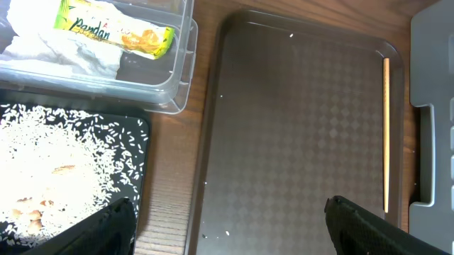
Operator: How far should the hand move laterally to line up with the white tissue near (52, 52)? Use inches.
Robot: left: 8.2 in
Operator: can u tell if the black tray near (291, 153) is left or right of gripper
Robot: right
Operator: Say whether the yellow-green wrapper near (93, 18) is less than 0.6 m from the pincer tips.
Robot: yep
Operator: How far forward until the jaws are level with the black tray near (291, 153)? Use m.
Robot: around 0.210 m
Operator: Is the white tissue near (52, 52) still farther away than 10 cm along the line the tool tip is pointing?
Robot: yep
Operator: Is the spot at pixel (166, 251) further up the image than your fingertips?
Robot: nope
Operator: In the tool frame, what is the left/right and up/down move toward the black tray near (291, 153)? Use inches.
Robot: right: 3.5 in, then down: 4.2 in
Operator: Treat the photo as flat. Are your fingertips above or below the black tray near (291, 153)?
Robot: below
